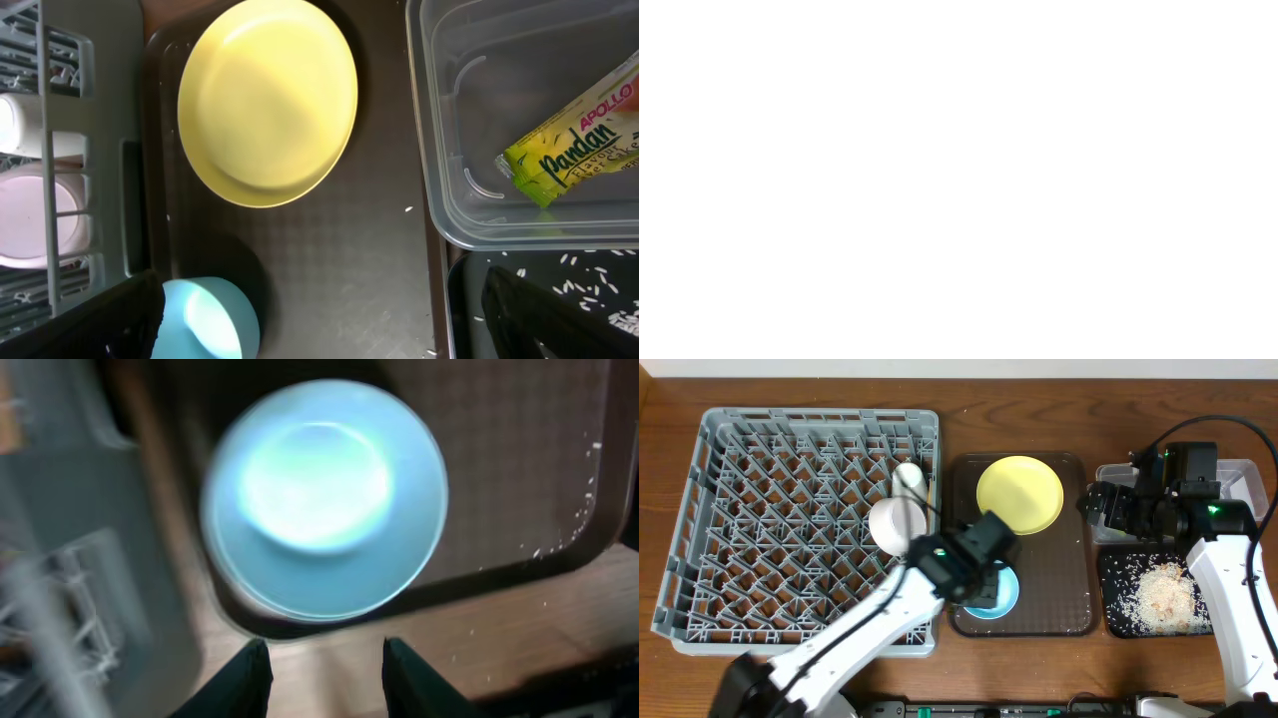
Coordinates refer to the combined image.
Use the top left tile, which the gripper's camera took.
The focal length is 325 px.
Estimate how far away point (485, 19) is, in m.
0.226
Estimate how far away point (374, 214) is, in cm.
26.3
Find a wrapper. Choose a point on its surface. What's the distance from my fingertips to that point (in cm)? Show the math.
Where the fingertips would meet: pixel (316, 297), depth: about 9.5 cm
Wrapper: pixel (573, 130), depth: about 19.5 cm
Ahead = object depth - fingertip depth = 19.5 - 9.5 = 10.0 cm
Right of the fingertips: about 15.6 cm
Down from the fingertips: about -6.4 cm
Total distance = sqrt(ahead^2 + right^2 + down^2) = sqrt(10.0^2 + 15.6^2 + (-6.4)^2) = 19.6 cm
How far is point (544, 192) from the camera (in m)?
0.198
